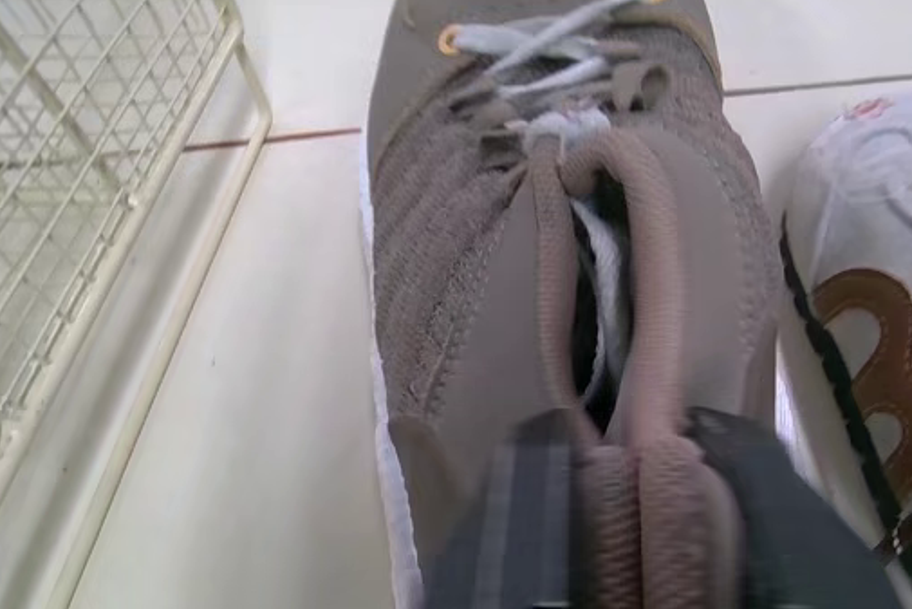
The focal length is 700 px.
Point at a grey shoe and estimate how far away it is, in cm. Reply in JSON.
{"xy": [567, 228], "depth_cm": 10.7}
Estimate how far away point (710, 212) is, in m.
0.107
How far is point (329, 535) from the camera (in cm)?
16.8
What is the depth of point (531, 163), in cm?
11.6
